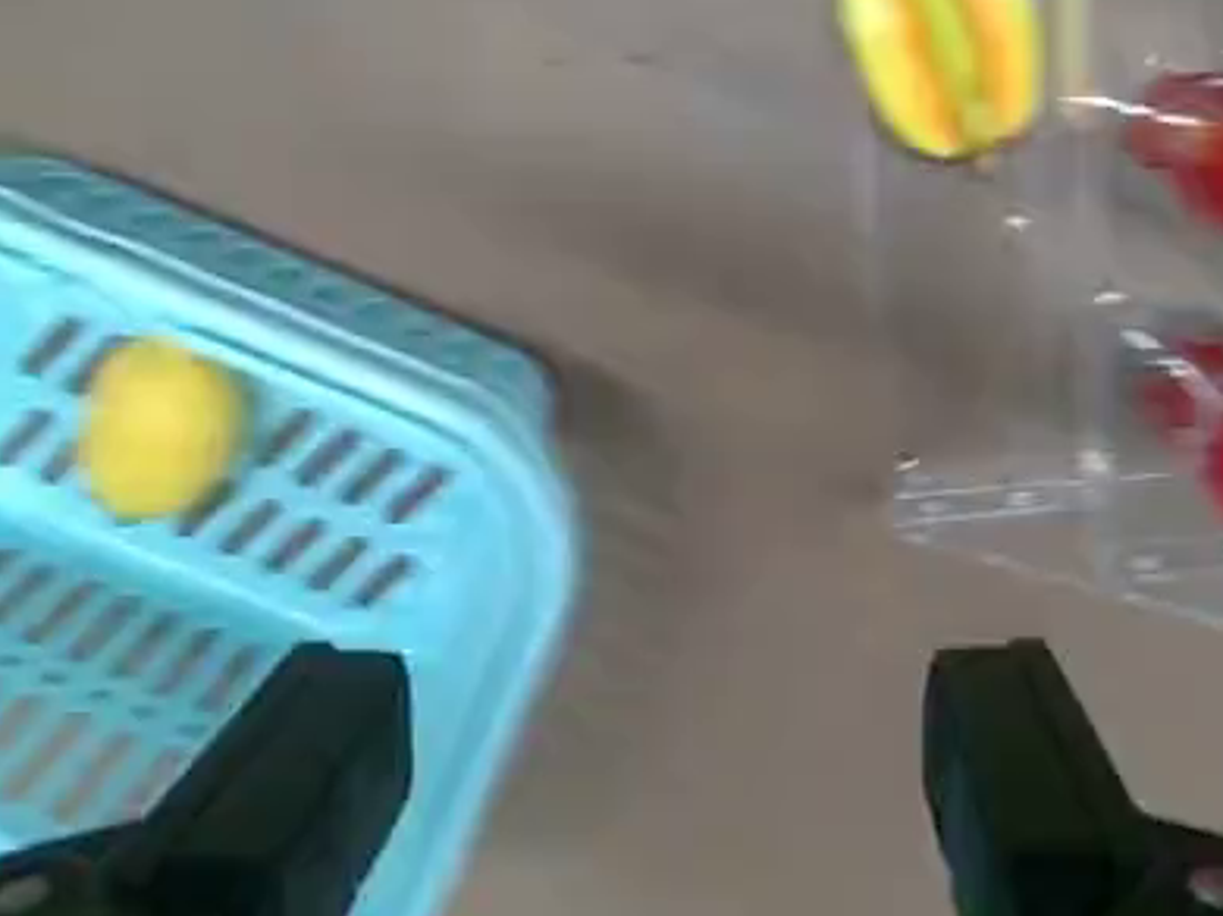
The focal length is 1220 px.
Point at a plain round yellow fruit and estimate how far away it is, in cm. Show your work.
Position in the image: (167, 412)
Endpoints: (90, 406), (231, 467)
Apparent size = √((231 - 90)² + (467 - 406)²) = 154 px
Actual size ≈ 6.0 cm
Depth = focal length · actual size / apparent size = 1220 · 6.0 / 154 = 47.5 cm
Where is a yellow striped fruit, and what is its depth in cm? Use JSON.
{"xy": [942, 29], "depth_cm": 45.0}
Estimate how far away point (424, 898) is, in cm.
39.6
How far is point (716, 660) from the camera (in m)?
0.570
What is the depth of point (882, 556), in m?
0.560
